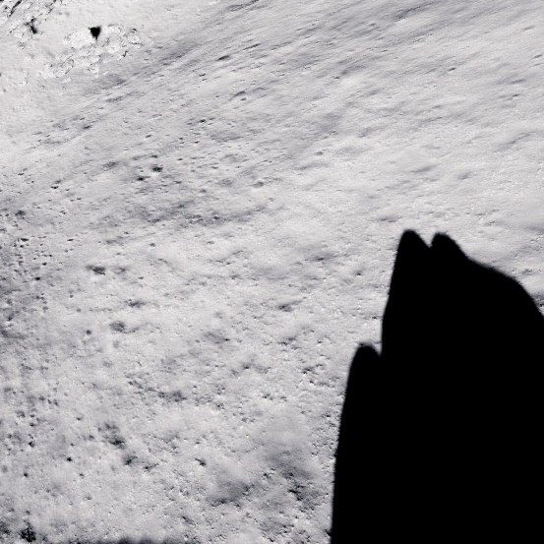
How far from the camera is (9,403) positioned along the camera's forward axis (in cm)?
1076

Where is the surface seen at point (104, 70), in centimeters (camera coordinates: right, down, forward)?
(-1544, -1858, 2848)

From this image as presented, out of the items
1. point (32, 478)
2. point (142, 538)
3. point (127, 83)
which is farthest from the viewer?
point (127, 83)

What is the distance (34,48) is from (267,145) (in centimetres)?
3560

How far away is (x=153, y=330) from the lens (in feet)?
35.2

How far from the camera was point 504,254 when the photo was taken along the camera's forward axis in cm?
786

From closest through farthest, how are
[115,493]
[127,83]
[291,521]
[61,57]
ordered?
[291,521] → [115,493] → [127,83] → [61,57]

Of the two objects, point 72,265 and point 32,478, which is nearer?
point 32,478

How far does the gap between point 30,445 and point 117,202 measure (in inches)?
426

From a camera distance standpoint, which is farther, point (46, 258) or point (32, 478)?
point (46, 258)

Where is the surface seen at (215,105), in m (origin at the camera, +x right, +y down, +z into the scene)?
(-3.13, -9.21, 17.37)

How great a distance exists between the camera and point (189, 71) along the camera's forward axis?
852 inches

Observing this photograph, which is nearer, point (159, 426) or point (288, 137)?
point (159, 426)

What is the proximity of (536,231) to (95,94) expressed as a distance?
3184cm

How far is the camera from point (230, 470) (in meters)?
7.45

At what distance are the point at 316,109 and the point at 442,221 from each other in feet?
26.2

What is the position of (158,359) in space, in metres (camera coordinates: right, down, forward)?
(-3.67, 2.83, 10.03)

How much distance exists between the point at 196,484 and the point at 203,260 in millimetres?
7033

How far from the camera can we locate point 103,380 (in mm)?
10210

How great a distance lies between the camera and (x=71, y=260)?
14322 mm

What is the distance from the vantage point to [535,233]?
25.5 ft

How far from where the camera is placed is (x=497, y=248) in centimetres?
801

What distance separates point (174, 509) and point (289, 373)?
4.18m
